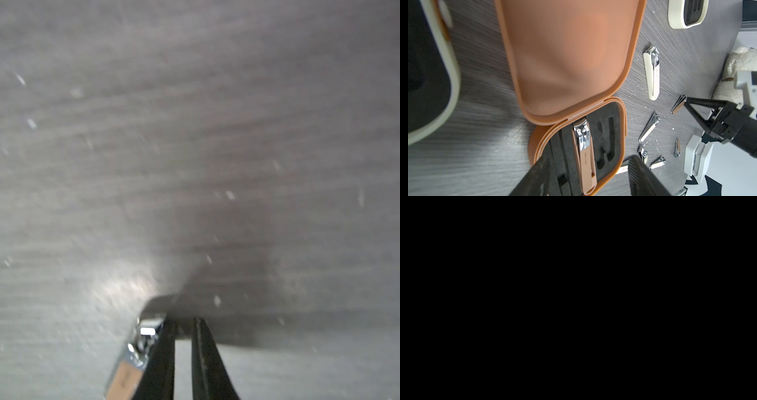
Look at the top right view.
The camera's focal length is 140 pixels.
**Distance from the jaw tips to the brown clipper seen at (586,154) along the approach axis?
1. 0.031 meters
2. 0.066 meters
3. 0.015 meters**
1

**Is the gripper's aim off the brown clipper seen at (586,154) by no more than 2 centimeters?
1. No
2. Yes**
1

